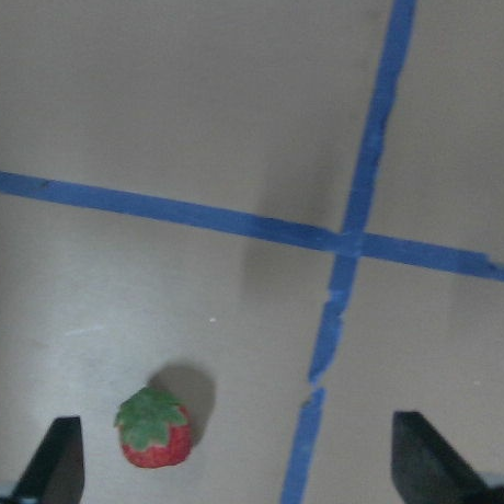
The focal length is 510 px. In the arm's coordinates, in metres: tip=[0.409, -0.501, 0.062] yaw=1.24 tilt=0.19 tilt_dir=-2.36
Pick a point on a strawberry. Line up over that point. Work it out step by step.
Strawberry: pixel (151, 422)
Going straight down, the gripper lands at: (249, 369)
Gap right in the image ≈ -0.038 m
Gap up in the image ≈ -0.015 m
Image right, in the arm's axes = (cos(yaw), sin(yaw)) = (cos(1.24), sin(1.24)) = (0.325, 0.946)
Image up, in the arm's axes = (-sin(yaw), cos(yaw)) = (-0.946, 0.325)
Move = gap right × image right + gap up × image up = -0.038 × (0.325, 0.946) + (-0.015) × (-0.946, 0.325) = (0.002, -0.041) m
New position = tip + move = (0.409, -0.501) + (0.002, -0.041) = (0.411, -0.542) m
Distance to move = √(0.002² + (-0.041)²) = 0.041 m
Lined up to begin with (within 0.02 m)? 0.041 ≥ 0.02, so no
